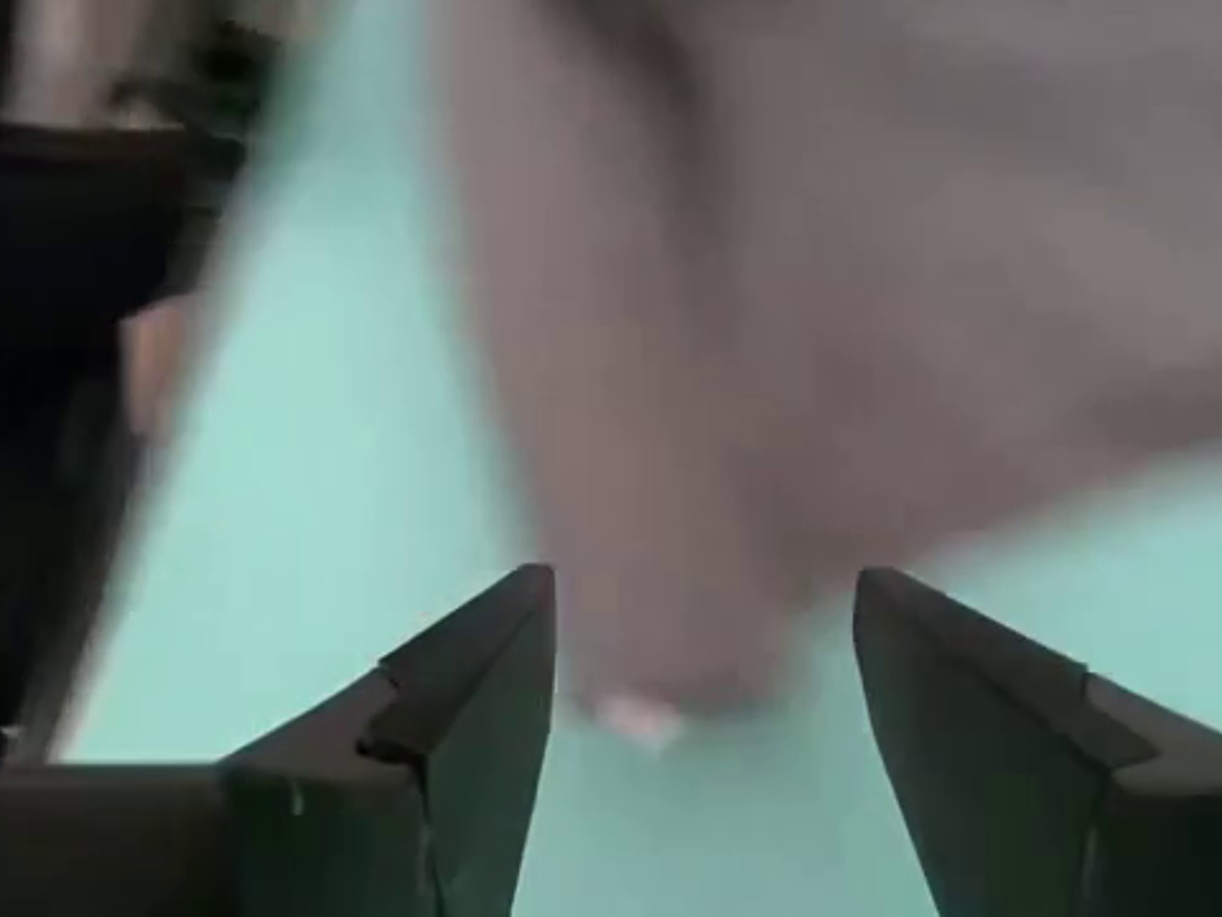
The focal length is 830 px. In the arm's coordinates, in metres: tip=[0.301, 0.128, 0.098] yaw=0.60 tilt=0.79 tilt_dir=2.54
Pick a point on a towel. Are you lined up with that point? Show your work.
Towel: at (899, 304)
Spot straight below the gripper: (810, 682)
Error right in the picture ≈ 0.033 m
Error up in the picture ≈ 0.099 m
Picture right, in the arm's axes = (cos(yaw), sin(yaw)) = (cos(0.60), sin(0.60)) = (0.825, 0.565)
Picture up, in the arm's axes = (-sin(yaw), cos(yaw)) = (-0.565, 0.825)
Move = error right · picture right + error up · picture up = 0.033 · (0.825, 0.565) + 0.099 · (-0.565, 0.825) = (-0.029, 0.100) m
New position = tip + move = (0.301, 0.128) + (-0.029, 0.100) = (0.272, 0.228) m
Length of the move = √((-0.029)² + 0.100²) = 0.104 m
Lined up (within 0.02 m)? 0.104 ≥ 0.02, so no
